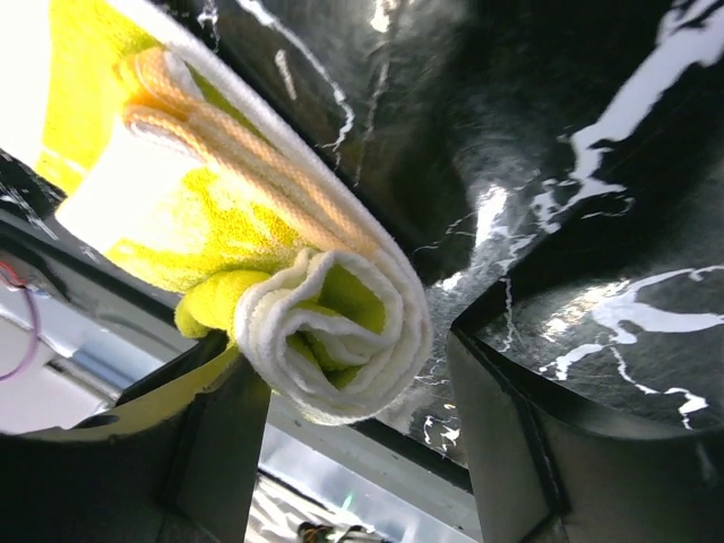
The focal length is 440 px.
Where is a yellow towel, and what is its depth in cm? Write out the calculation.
Location: (212, 212)
Endpoints: (48, 60), (408, 383)
Apparent size = √((408 − 48)² + (383 − 60)²) = 484 px
Real size ≈ 13.5 cm
Distance from the camera = focal length × real size ÷ apparent size = 440 × 13.5 ÷ 484 = 12.3 cm
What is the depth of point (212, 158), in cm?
10.7
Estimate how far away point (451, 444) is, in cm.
23.7
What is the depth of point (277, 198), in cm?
11.1
